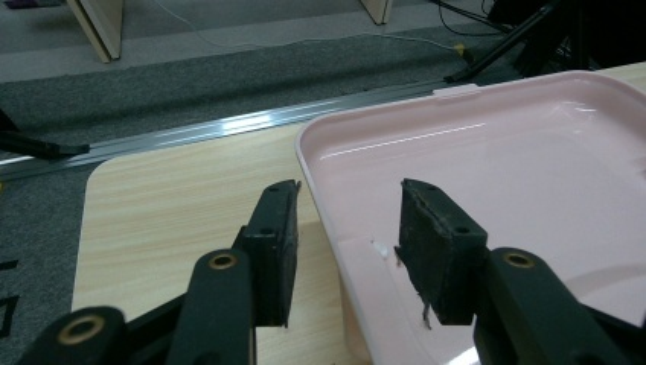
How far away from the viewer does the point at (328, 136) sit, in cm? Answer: Around 19.8 cm.
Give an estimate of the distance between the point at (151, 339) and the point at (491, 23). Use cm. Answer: 177.5 cm or so.
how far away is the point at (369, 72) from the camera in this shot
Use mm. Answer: Roughly 1361 mm.
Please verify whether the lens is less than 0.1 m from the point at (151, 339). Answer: Yes
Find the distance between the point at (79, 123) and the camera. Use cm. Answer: It's 113.9 cm away.
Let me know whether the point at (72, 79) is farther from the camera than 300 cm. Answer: No
